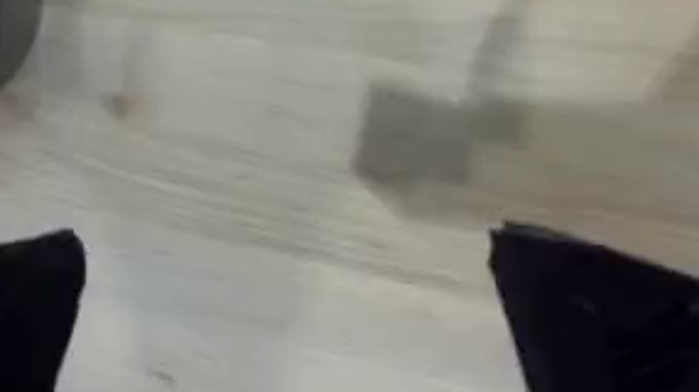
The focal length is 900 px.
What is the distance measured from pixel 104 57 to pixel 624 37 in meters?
0.218

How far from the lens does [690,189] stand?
0.337 m

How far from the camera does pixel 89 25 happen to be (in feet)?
1.291

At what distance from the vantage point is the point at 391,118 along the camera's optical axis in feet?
1.193

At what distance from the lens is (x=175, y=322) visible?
0.414 meters

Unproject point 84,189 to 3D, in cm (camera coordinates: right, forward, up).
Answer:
(-12.4, 41.2, 0.3)

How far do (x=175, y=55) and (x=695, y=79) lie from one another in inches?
8.13

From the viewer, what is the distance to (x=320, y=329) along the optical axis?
393 mm

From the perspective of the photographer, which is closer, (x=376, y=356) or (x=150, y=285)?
(x=376, y=356)

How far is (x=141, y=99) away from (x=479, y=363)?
18.5 cm

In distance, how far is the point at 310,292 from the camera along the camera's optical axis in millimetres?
391

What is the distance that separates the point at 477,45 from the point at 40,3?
0.649 ft

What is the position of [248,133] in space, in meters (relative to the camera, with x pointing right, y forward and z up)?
(-0.043, 0.383, 0.027)

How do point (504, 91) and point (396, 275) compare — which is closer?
point (504, 91)

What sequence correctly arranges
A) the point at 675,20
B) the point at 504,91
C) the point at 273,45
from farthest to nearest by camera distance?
the point at 273,45
the point at 504,91
the point at 675,20

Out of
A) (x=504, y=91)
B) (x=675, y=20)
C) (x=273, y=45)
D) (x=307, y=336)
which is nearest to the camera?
(x=675, y=20)

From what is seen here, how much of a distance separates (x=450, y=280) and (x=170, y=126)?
0.454 feet

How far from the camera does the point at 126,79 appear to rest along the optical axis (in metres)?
0.394

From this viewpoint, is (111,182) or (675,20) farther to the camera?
(111,182)

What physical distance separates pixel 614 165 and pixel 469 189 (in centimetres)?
5.5

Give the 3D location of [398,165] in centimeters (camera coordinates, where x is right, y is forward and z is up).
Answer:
(1.9, 36.7, 1.3)

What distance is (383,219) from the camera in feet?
1.225

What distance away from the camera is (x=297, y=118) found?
0.375 metres
